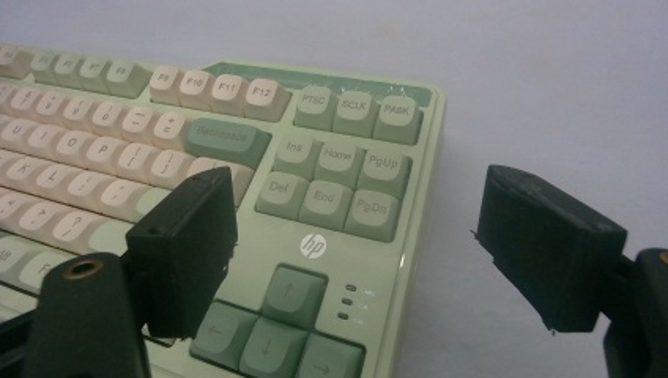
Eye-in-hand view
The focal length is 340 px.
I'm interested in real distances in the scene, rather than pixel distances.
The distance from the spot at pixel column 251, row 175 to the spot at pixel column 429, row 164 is 0.076 metres.
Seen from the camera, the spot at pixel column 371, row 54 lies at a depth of 0.232 metres.
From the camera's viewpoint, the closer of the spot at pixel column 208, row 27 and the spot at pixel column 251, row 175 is the spot at pixel column 251, row 175.
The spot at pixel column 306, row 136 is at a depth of 0.146 metres.
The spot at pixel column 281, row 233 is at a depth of 0.134 metres.
